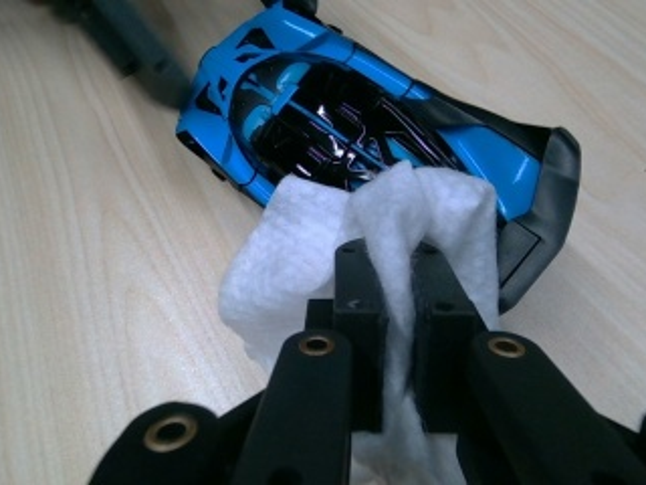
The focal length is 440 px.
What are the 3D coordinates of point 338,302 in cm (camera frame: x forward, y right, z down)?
(7.3, 0.3, 1.0)

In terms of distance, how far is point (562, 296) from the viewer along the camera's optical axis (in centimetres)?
13.9

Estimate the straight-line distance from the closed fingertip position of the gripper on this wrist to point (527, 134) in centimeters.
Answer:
6.2

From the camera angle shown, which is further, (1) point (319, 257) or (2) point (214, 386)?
(2) point (214, 386)

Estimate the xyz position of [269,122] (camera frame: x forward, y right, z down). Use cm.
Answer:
(15.2, -1.8, -4.1)

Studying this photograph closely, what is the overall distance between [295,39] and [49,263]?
12.3 centimetres

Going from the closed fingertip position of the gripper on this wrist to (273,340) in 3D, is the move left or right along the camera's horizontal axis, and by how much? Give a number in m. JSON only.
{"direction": "left", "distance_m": 0.024}

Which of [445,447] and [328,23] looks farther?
[328,23]

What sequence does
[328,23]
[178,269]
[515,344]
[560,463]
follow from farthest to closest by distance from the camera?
[328,23] → [178,269] → [515,344] → [560,463]

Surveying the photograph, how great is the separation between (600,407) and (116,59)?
18.7 cm

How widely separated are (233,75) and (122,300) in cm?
9.0

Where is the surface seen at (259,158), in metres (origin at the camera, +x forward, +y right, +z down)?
(0.151, -0.022, -0.029)

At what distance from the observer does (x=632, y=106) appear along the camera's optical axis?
0.570ft

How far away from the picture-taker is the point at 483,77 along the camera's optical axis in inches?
7.52

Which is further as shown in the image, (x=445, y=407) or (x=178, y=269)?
(x=178, y=269)

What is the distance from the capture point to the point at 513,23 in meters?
0.207

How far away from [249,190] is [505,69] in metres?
0.129

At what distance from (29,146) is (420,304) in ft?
0.657

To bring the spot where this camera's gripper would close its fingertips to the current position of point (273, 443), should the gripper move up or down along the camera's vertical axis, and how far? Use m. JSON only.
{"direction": "down", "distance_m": 0.016}

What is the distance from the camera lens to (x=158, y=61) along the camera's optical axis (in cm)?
14.6

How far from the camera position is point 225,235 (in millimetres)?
165

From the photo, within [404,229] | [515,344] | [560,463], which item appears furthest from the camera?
[404,229]

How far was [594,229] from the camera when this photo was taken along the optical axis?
0.149 metres

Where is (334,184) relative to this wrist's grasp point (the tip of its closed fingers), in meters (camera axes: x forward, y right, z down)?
(0.027, -0.010, -0.025)

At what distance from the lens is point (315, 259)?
9.1 centimetres

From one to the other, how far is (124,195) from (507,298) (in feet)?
0.492

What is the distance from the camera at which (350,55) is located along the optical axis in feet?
0.483
